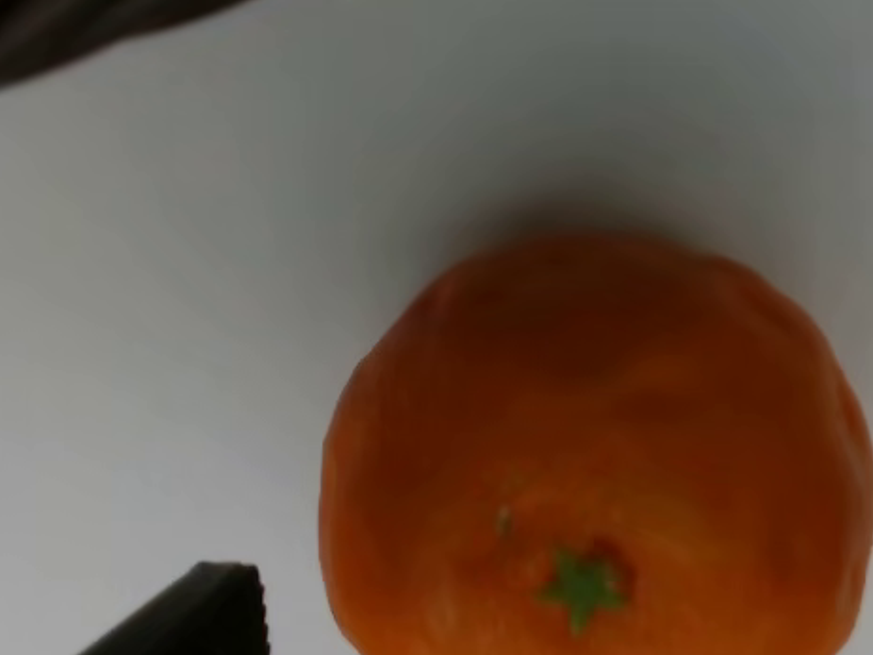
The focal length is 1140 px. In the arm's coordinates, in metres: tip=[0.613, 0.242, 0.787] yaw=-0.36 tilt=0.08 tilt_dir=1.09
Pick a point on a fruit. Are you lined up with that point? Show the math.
Fruit: at (600, 493)
Spot straight below the gripper: (630, 570)
Gap right in the picture ~ -0.003 m
Gap up in the picture ~ 0.008 m
Picture right, in the arm's axes = (cos(yaw), sin(yaw)) = (cos(-0.36), sin(-0.36)) = (0.936, -0.352)
Picture up, in the arm's axes = (-sin(yaw), cos(yaw)) = (0.352, 0.936)
Move = gap right * picture right + gap up * picture up = -0.003 * (0.936, -0.352) + 0.008 * (0.352, 0.936) = (0.000, 0.009) m
New position = tip + move = (0.613, 0.242) + (0.000, 0.009) = (0.613, 0.251) m
Distance to move = sqrt(0.000**2 + 0.009**2) = 0.009 m
Lined up (within 0.02 m)? 0.009 < 0.02, so yes
